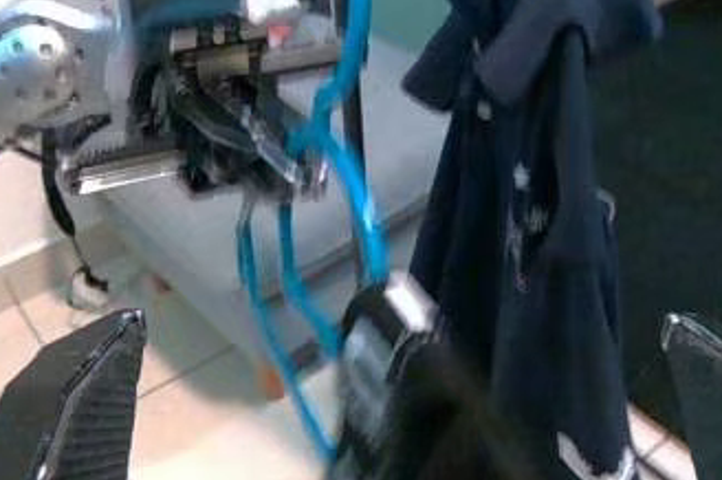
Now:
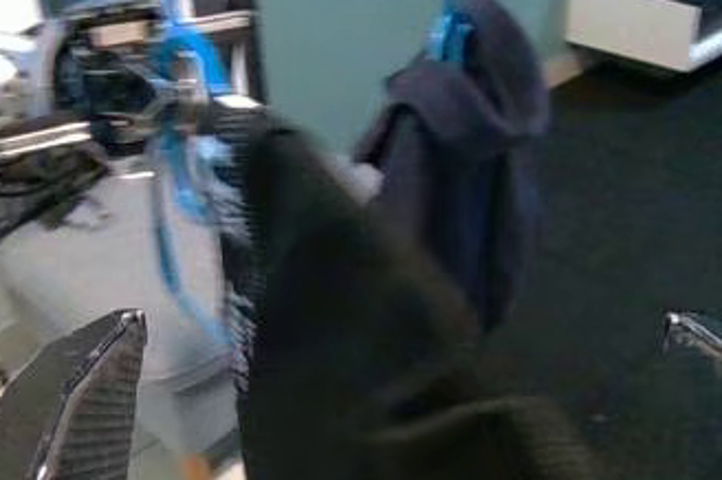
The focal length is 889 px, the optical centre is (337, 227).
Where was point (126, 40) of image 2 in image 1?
moved
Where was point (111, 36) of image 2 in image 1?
moved
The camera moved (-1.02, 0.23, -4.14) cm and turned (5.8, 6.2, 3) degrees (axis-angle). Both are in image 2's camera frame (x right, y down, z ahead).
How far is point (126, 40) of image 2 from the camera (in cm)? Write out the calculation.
In image 1: it moved, so can't triangulate
Depth by eye ≈ 36.1 cm
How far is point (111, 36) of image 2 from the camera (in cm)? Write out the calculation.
In image 1: it moved, so can't triangulate
Depth by eye ≈ 36.1 cm
